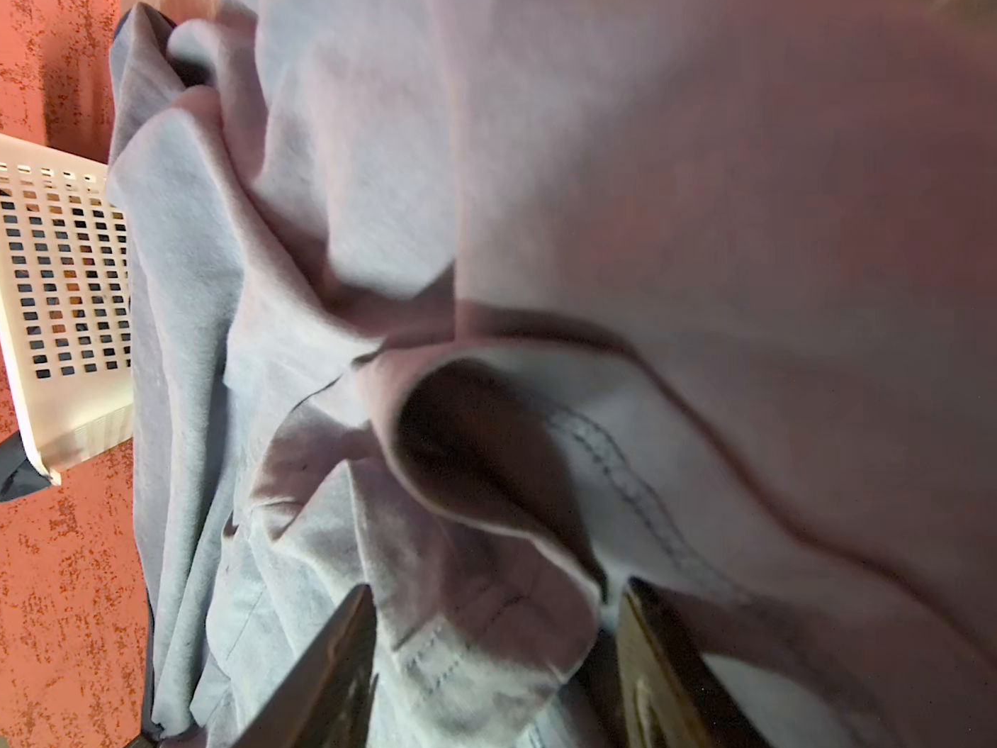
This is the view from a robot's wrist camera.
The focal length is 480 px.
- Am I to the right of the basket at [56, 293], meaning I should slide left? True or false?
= True
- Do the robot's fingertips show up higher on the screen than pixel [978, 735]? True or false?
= True
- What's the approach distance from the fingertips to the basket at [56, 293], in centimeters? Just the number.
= 28.5
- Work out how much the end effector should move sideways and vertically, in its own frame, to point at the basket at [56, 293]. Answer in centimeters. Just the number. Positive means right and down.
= -33.3, 4.9
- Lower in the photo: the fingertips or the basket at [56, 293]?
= The fingertips
